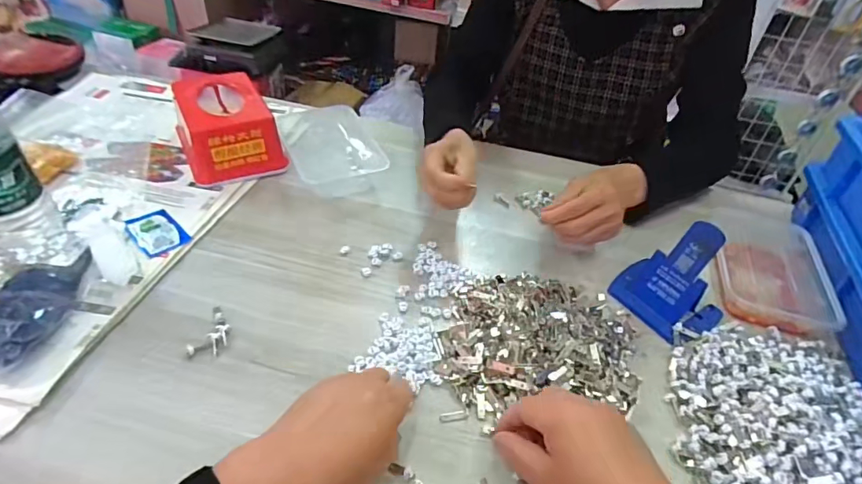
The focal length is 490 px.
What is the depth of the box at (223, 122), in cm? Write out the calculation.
Edge pixels: (214, 74), (240, 180)
Physical size ≈ 13.9 cm
Apparent size = √((240 − 214)² + (180 − 74)²) = 109 px
Depth = focal length × physical size / apparent size = 490 × 13.9 / 109 = 62.5 cm
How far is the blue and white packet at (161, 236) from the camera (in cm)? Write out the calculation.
Edge pixels: (134, 243), (177, 221)
Physical size ≈ 5.2 cm
Apparent size = √((177 − 134)² + (243 − 221)²) = 48 px
Depth = focal length × physical size / apparent size = 490 × 5.2 / 48 = 53.1 cm
